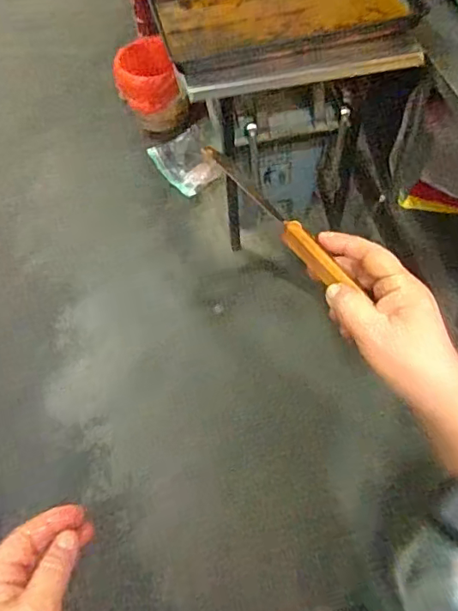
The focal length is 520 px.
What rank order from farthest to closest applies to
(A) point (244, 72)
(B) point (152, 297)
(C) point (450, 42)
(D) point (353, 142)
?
(B) point (152, 297) > (D) point (353, 142) > (C) point (450, 42) > (A) point (244, 72)

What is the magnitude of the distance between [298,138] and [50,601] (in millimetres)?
1307

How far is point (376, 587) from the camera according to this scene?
1281mm

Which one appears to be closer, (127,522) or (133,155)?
(127,522)

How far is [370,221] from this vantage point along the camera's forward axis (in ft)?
5.671

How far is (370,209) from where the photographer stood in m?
1.707

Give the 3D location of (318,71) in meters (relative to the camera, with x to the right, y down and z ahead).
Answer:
(0.198, -0.516, 1.104)

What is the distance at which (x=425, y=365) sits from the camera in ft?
1.151

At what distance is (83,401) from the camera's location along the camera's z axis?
4.799ft

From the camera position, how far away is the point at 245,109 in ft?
4.334

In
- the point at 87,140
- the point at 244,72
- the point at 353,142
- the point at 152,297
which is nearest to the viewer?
the point at 244,72

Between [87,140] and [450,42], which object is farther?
[87,140]

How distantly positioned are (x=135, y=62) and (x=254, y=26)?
86.6 centimetres

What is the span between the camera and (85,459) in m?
1.402

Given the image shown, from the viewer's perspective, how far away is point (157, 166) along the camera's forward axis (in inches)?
80.47

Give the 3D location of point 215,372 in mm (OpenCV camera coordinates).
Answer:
(-37, 185, 1517)

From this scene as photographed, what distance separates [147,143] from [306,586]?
1573 mm

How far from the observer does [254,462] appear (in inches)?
56.56

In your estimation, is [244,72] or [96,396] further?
[96,396]

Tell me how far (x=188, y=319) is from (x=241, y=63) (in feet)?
2.659

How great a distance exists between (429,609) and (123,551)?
2.297 ft

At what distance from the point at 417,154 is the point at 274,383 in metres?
0.815

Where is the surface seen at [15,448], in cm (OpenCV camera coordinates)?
(-54.9, 36.1, 140.8)
